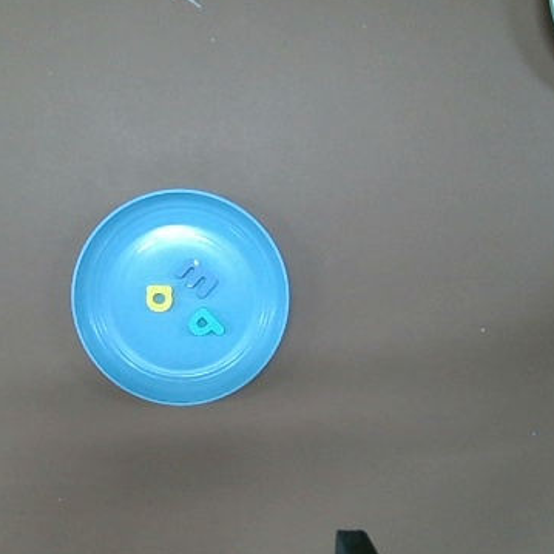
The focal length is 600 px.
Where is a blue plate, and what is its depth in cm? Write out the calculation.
Location: (179, 287)
Edges: (104, 373), (257, 220)
Span in pixels = sqrt((257 - 104)**2 + (373 - 220)**2) = 216 px
Real span ~ 19.6 cm
Distance from the camera = focal length * real span / span in pixels = 600 * 19.6 / 216 = 54.4 cm
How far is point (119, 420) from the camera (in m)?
0.580
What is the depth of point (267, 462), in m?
0.586
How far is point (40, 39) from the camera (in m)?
0.536
